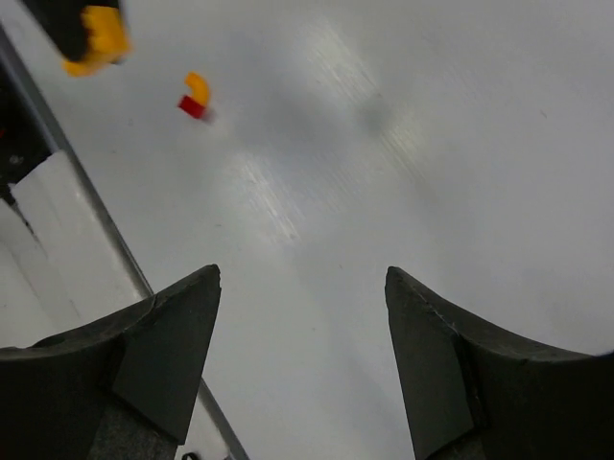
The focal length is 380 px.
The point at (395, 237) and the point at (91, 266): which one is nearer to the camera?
the point at (395, 237)
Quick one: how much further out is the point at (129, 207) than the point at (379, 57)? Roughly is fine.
7 cm
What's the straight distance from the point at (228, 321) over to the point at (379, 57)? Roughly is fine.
31 cm
